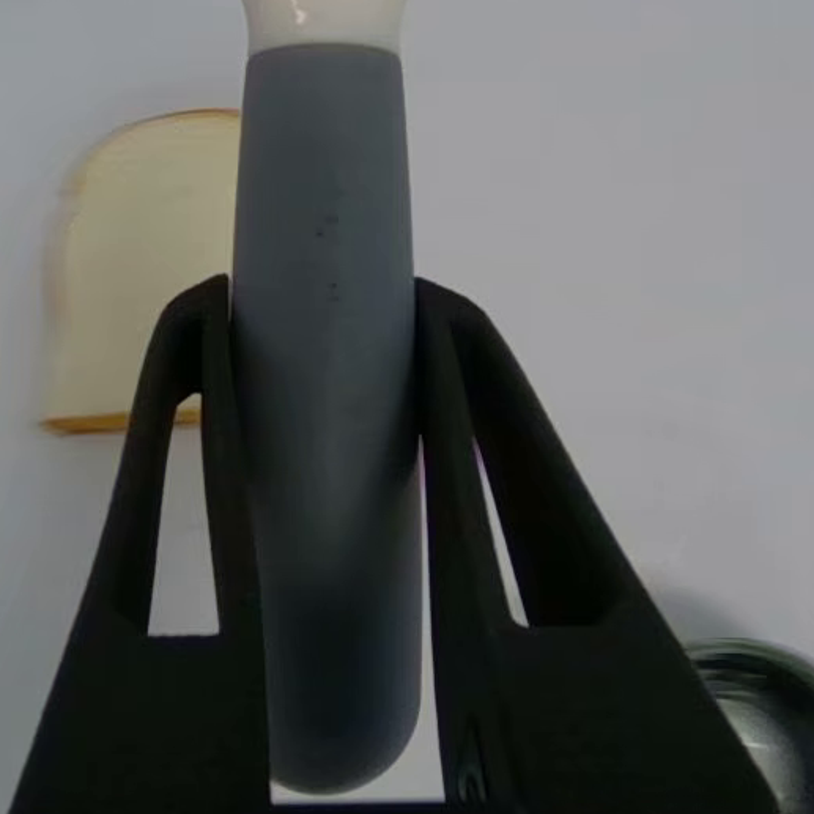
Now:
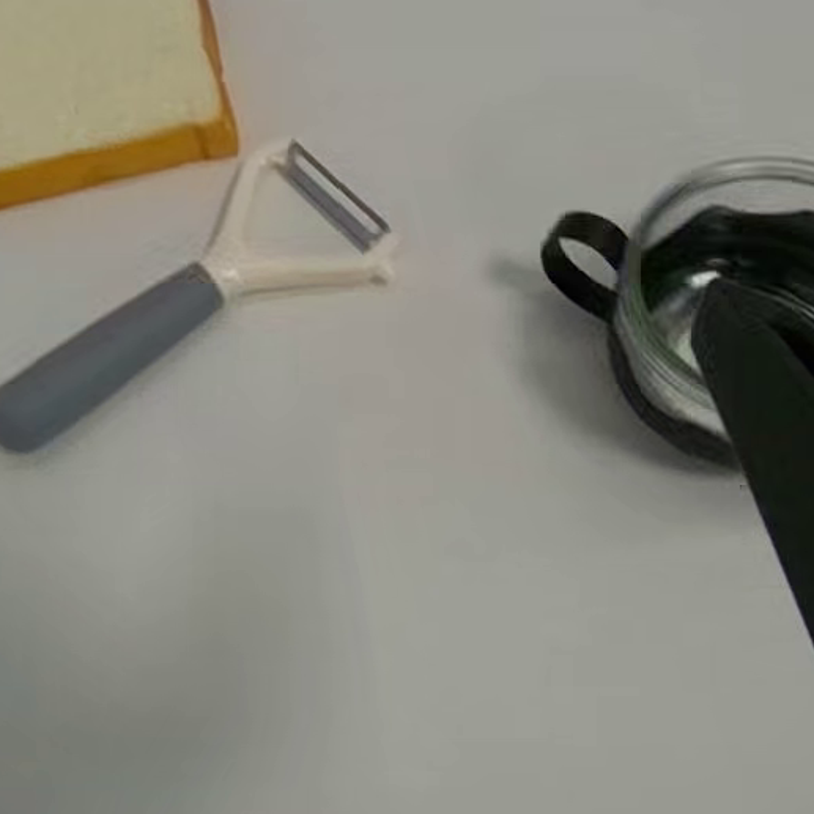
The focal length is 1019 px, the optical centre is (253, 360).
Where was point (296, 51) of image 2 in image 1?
hidden
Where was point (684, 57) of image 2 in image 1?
[755, 385]
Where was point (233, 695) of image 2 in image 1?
out of view
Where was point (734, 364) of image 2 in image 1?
on the gripper
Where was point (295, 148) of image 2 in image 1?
hidden
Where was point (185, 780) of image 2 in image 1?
out of view
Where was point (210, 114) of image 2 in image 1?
hidden
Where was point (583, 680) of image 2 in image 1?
out of view
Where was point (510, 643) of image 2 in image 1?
out of view
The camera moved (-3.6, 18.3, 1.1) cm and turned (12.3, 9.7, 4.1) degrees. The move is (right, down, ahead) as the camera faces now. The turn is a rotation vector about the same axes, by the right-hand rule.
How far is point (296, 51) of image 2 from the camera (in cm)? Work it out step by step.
In image 1: hidden, so can't triangulate
Estimated depth ≈ 39.6 cm
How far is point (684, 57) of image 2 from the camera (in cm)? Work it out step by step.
In image 1: (755, 385)
Lens distortion: small
Corrected for the turn = (755, 385) rotated by (-12.3, -9.7, -4.1) degrees = (572, 571)
Disparity in y = 571 - 57 = 514 px
Pixels from centre = 571 - 360 = 211 px
Depth = (focal length * move down - pixels from centre * move ahead) / disparity = (1019 * 18.3 - 211 * 1.1) / 514 = (18647.7 - 232.1) / 514 = 18415.6 / 514 = 35.8 cm
